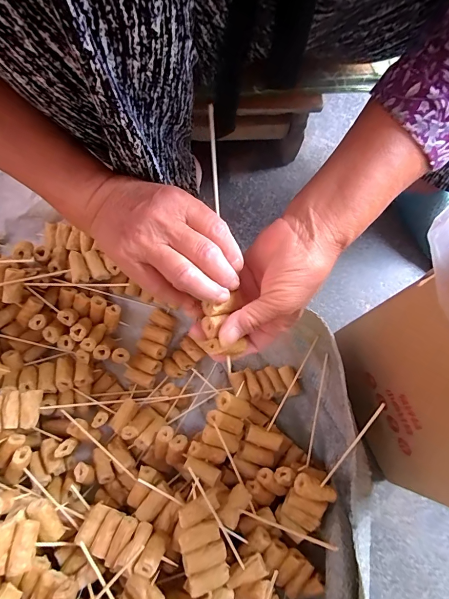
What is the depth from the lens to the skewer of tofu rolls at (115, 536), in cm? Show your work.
Edge pixels: (80, 526), (163, 559)
True size across the view ≈ 8.4 cm
Size in pixels = √((163 − 80)² + (559 − 526)²) = 89 px
Focal length ≈ 350 px
Distance = focal length × true size ÷ size in pixels = 350 × 8.4 ÷ 89 = 33.0 cm
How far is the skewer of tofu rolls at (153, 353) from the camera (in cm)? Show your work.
Edge pixels: (168, 313), (135, 385)
True size across the view ≈ 10.2 cm
Size in pixels = √((168 − 135)² + (385 − 313)²) = 79 px
Distance = focal length × true size ÷ size in pixels = 350 × 10.2 ÷ 79 = 45.2 cm
